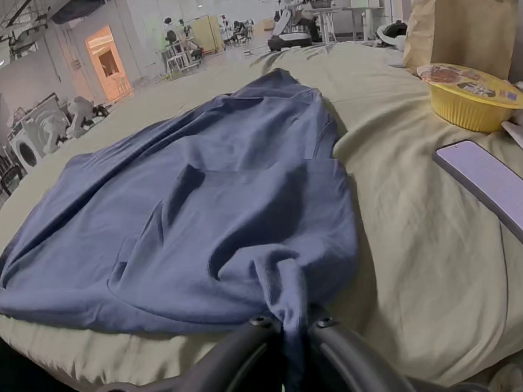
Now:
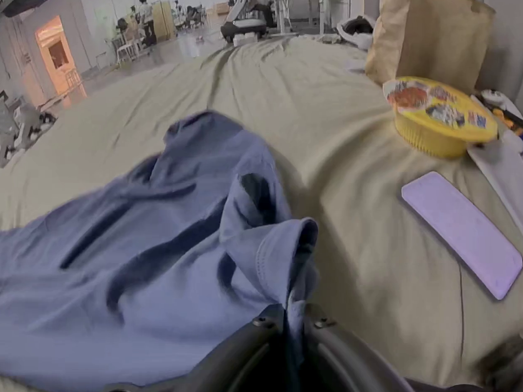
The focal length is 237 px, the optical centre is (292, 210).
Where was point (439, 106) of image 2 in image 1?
[471, 83]
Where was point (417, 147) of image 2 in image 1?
[452, 122]
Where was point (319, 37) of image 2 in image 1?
[362, 42]
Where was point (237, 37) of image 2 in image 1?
[284, 49]
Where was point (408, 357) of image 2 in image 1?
[447, 302]
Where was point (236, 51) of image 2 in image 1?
[283, 54]
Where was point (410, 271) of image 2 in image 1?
[447, 217]
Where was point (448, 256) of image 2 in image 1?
[487, 209]
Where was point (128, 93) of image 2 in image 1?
[179, 89]
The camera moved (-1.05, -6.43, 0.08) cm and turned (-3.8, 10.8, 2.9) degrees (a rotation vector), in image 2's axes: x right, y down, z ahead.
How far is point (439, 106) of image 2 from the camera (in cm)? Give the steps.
Same point in image 1: (471, 83)
Lens distortion: too large to triangulate
Depth ~ 28.1 cm
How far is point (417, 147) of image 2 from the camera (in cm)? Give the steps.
Same point in image 1: (452, 122)
Lens distortion: too large to triangulate
Depth ~ 30.0 cm
